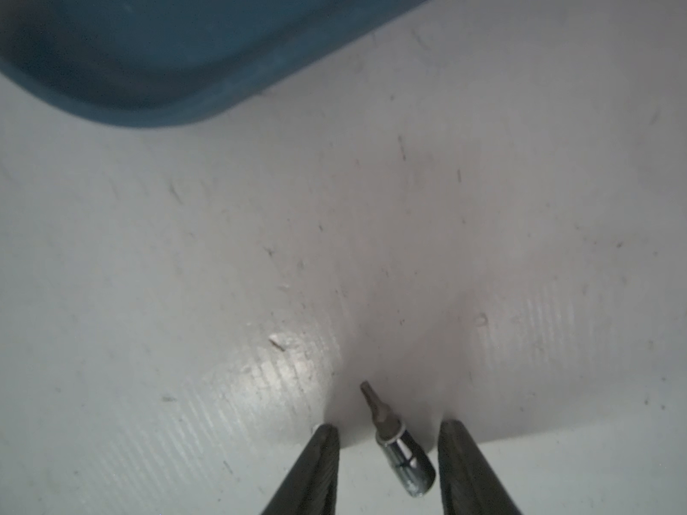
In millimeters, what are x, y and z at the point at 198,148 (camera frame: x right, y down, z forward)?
(-34, -24, 71)

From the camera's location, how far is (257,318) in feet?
0.276

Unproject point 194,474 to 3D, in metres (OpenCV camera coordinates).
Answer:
(-0.051, 0.070, 0.101)

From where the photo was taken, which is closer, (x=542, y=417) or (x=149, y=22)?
(x=149, y=22)

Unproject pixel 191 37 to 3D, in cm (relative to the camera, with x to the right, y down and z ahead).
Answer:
(-3.2, -4.4, 6.4)

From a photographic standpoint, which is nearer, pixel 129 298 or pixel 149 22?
pixel 149 22

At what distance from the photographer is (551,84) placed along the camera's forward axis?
6.4 centimetres

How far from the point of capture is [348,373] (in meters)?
0.087

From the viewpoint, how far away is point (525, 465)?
0.092 metres

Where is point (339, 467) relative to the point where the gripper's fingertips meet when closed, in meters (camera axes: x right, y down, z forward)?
(-0.011, 0.013, 0.003)

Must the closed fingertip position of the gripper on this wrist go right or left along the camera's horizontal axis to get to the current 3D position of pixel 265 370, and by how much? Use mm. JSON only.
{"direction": "left", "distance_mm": 33}

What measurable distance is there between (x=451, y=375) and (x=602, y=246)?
0.052 metres

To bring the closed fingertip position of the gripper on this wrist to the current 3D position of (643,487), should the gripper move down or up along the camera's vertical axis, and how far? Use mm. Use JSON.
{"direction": "down", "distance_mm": 21}

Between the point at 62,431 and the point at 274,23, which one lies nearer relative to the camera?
the point at 274,23

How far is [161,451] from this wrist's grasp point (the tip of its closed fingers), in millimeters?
72

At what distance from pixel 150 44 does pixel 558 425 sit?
0.479 ft

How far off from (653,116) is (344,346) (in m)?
0.093

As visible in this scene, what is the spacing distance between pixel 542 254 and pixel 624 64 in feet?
0.140

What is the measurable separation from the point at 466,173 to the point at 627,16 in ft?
0.145

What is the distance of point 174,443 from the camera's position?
0.321ft

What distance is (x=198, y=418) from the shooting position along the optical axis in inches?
3.72

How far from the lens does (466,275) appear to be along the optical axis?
3.03 inches

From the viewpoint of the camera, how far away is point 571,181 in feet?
0.227

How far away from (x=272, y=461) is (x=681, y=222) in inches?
5.32

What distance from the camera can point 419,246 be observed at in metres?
0.076
